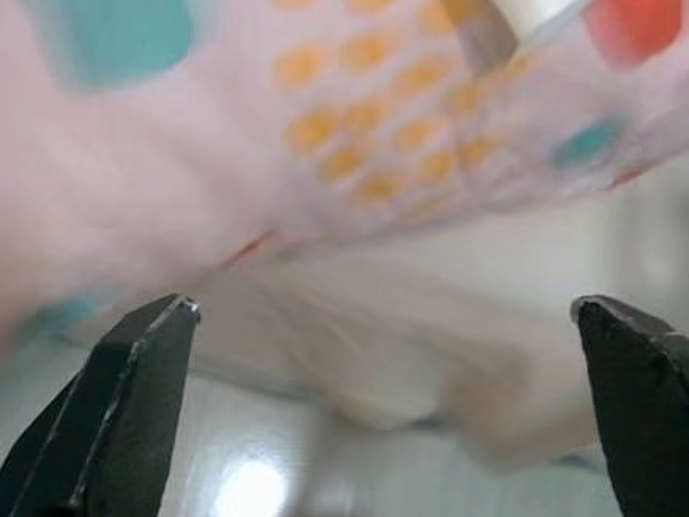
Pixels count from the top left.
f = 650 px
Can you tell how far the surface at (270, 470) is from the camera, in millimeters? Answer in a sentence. In this image, the depth of the surface at (270, 470) is roughly 699mm.
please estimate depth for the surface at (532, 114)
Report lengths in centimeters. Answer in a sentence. From the lens, the surface at (532, 114) is about 27.9cm away.
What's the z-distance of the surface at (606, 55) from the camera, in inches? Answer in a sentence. In this image, the depth of the surface at (606, 55) is roughly 10.6in.
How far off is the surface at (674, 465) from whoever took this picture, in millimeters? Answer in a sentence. Relative to the camera, the surface at (674, 465) sits at a depth of 80mm.
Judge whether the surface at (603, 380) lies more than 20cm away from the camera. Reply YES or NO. NO
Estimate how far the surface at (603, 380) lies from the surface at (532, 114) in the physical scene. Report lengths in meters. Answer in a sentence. The direct distance between the surface at (532, 114) and the surface at (603, 380) works out to 0.198m.
